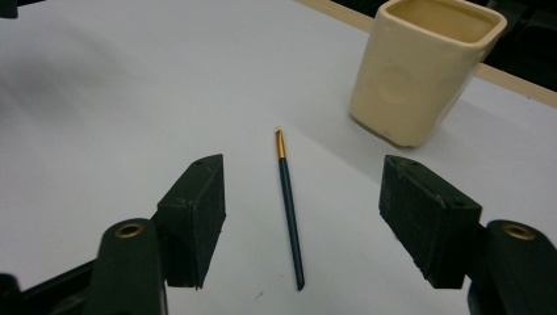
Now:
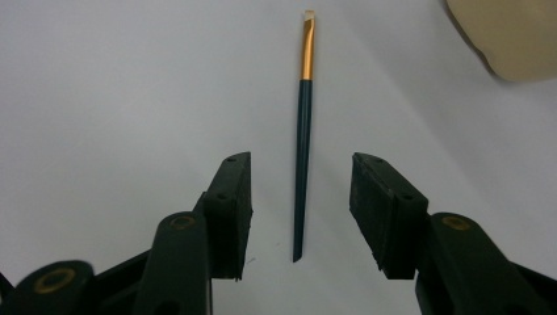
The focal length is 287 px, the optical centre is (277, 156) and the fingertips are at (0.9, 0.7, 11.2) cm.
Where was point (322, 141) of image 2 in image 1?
[302, 194]
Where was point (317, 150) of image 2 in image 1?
[300, 200]
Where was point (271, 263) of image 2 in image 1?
[277, 294]
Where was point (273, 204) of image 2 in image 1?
[272, 241]
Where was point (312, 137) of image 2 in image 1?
[294, 192]
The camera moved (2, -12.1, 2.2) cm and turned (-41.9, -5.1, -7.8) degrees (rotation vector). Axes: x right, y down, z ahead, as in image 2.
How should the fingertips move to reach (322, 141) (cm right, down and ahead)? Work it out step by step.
Match in image 1: (302, 194)
Lens distortion: small
With the camera's turn undone = (302, 194) rotated by (41.9, 5.1, 7.8) degrees = (347, -34)
Parallax in y = -34 - 141 = -175 px
Pixels from centre = -34 - 156 = -190 px
Depth = (focal length * move down - pixels from centre * move ahead) / parallax = (287 * (-12.1) - (-190) * 2.2) / (-175) = (-3472.7 - (-418)) / (-175) = -3054.7 / (-175) = 17.5 cm
Right of the camera = (x - centre x) * depth / focal length = (322 - 277) * 17.5 / 287 = 2.7 cm
Down from the camera = (y - centre y) * depth / focal length = (141 - 156) * 17.5 / 287 = -0.9 cm
Offset = (right, down, depth) - fingertips = (2.7, -0.9, 17.5) - (0.9, 0.7, 11.2) = (1.8, -1.6, 6.3) cm
Would closing now pinch that exact spot? no
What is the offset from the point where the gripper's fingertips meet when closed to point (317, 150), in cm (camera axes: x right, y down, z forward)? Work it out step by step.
Match in image 1: (300, 200)
Lens distortion: small
With the camera's turn undone = (300, 200) rotated by (41.9, 5.1, 7.8) degrees = (343, -26)
Parallax in y = -26 - 150 = -176 px
Pixels from centre = -26 - 156 = -182 px
Depth = (focal length * move down - pixels from centre * move ahead) / parallax = (287 * (-12.1) - (-182) * 2.2) / (-176) = (-3472.7 - (-400.4)) / (-176) = -3072.3 / (-176) = 17.5 cm
Right of the camera = (x - centre x) * depth / focal length = (317 - 277) * 17.5 / 287 = 2.4 cm
Down from the camera = (y - centre y) * depth / focal length = (150 - 156) * 17.5 / 287 = -0.4 cm
Offset = (right, down, depth) - fingertips = (2.4, -0.4, 17.5) - (0.9, 0.7, 11.2) = (1.5, -1.1, 6.3) cm
Would closing now pinch that exact spot? no
